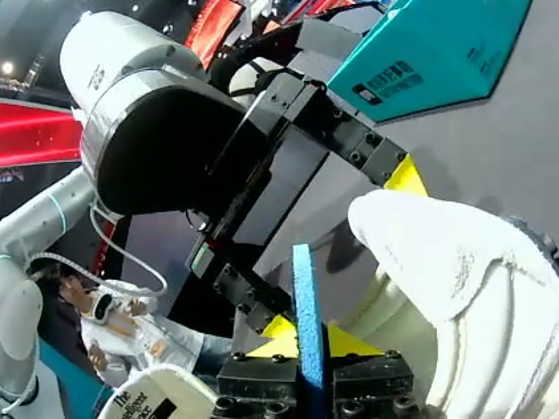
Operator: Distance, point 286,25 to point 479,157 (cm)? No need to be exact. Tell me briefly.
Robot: approx 274 cm
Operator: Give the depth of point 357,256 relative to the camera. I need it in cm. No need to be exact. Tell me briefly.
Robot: Around 33 cm.
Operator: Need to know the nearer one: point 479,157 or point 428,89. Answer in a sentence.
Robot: Point 479,157 is closer to the camera.
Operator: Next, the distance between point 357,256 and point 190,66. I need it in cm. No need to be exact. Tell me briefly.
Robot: Roughly 27 cm in a straight line.
